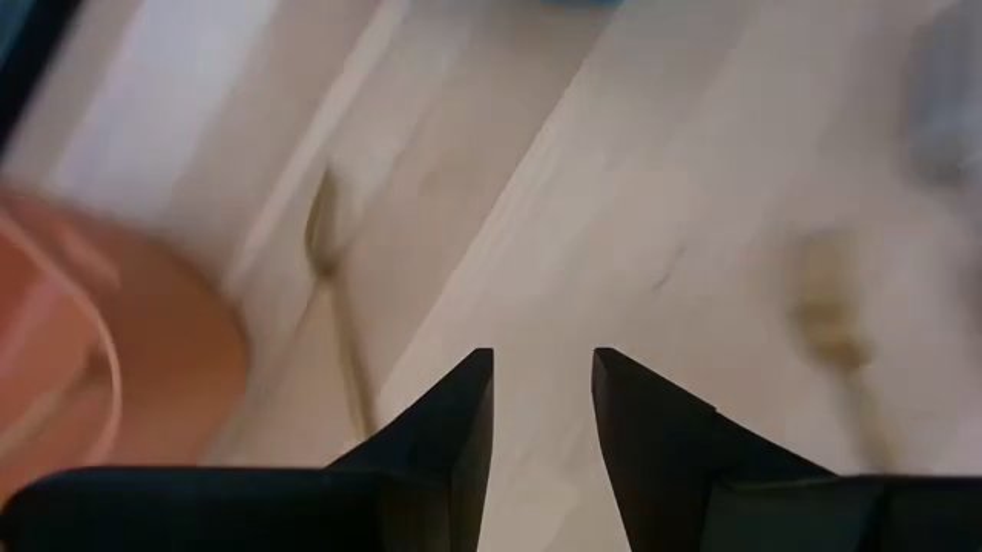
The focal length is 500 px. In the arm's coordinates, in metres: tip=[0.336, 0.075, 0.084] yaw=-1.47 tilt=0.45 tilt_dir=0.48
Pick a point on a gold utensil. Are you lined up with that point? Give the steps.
Gold utensil: pixel (339, 299)
Going straight down, the gripper lands at: (562, 344)
Gap right in the image ≈ -0.099 m
Gap up in the image ≈ 0.019 m
Image right, in the arm's axes = (cos(yaw), sin(yaw)) = (cos(-1.47), sin(-1.47)) = (0.101, -0.995)
Image up, in the arm's axes = (-sin(yaw), cos(yaw)) = (0.995, 0.101)
Move = gap right × image right + gap up × image up = -0.099 × (0.101, -0.995) + 0.019 × (0.995, 0.101) = (0.009, 0.100) m
Goal = tip + move = (0.336, 0.075) + (0.009, 0.100) = (0.345, 0.175) m
Distance to move = √(0.009² + 0.100²) = 0.100 m
Lined up (within 0.02 m)? 0.100 ≥ 0.02, so no
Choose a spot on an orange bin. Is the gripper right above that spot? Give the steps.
Orange bin: pixel (92, 353)
Going straight down, the gripper lands at: (562, 344)
Gap right in the image ≈ -0.230 m
Gap up in the image ≈ -0.008 m
Image right, in the arm's axes = (cos(yaw), sin(yaw)) = (cos(-1.47), sin(-1.47)) = (0.101, -0.995)
Image up, in the arm's axes = (-sin(yaw), cos(yaw)) = (0.995, 0.101)
Move = gap right × image right + gap up × image up = -0.230 × (0.101, -0.995) + (-0.008) × (0.995, 0.101) = (-0.031, 0.228) m
Goal = tip + move = (0.336, 0.075) + (-0.031, 0.228) = (0.305, 0.303) m
Distance to move = √((-0.031)² + 0.228²) = 0.230 m
Lined up (within 0.02 m)? 0.230 ≥ 0.02, so no
